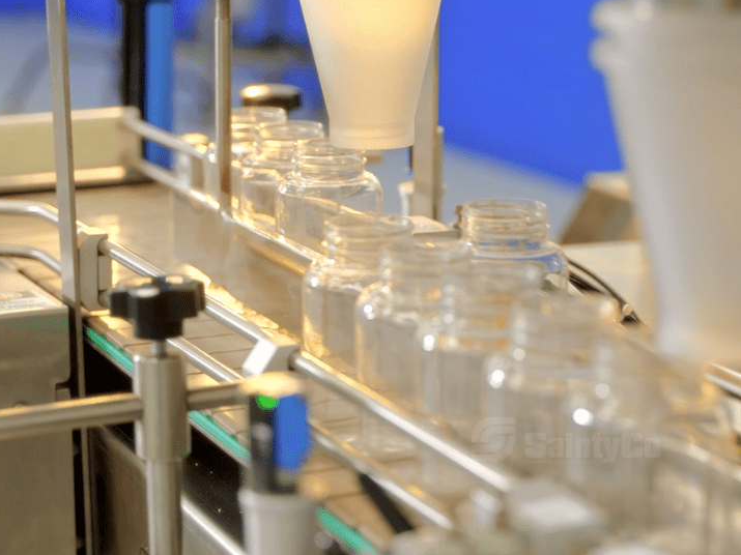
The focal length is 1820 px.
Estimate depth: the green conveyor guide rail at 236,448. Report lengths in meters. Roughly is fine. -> About 0.90 m.
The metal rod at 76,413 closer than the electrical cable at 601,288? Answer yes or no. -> Yes.
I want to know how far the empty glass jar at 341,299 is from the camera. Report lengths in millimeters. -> About 907 mm.
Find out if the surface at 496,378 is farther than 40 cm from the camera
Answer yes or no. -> Yes.
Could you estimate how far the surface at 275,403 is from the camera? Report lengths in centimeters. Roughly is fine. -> About 75 cm.
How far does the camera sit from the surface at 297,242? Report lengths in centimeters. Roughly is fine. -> About 108 cm.
